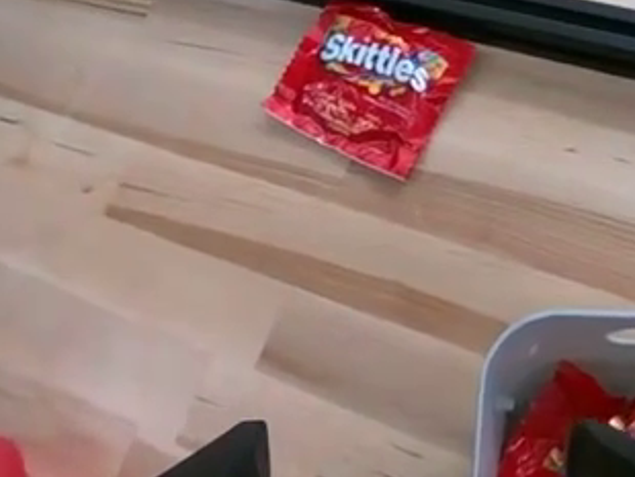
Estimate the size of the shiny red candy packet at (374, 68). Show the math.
Actual span ≈ 6.7 cm
Edge pixels: (332, 147), (399, 23)
Apparent span = √((399 - 332)² + (147 - 23)²) = 141 px
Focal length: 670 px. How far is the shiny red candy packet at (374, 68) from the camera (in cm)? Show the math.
Distance from the camera = focal length · actual span / apparent span = 670 · 6.7 / 141 = 31.8 cm
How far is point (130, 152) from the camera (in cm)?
35.0
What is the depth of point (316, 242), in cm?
31.7
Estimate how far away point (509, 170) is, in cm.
30.2
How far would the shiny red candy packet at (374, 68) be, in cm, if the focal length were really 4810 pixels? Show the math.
Distance from the camera = focal length · actual span / apparent span = 4810 · 6.7 / 141 = 228.6 cm
